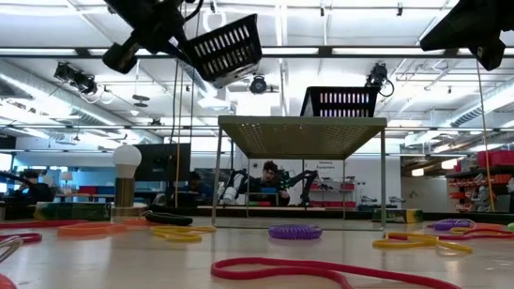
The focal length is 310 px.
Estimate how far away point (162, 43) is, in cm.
43.4
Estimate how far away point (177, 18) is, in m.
0.45
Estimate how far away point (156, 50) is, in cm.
47.0
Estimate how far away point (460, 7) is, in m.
0.35
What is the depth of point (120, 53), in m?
0.43
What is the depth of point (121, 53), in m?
0.43
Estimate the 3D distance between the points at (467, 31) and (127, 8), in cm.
43.7
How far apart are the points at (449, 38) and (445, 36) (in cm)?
0.7
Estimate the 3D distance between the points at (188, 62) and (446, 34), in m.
0.34
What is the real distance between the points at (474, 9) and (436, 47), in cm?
5.1
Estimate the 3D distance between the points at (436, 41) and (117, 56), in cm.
41.9
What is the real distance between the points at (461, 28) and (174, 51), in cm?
37.2
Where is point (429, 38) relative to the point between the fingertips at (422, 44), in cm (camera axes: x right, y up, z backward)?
0.4, 0.5, 0.8
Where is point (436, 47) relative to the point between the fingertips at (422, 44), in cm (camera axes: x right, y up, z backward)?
1.6, -0.5, 0.3
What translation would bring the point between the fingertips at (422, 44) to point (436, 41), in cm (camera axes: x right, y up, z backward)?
1.1, -0.2, 1.3
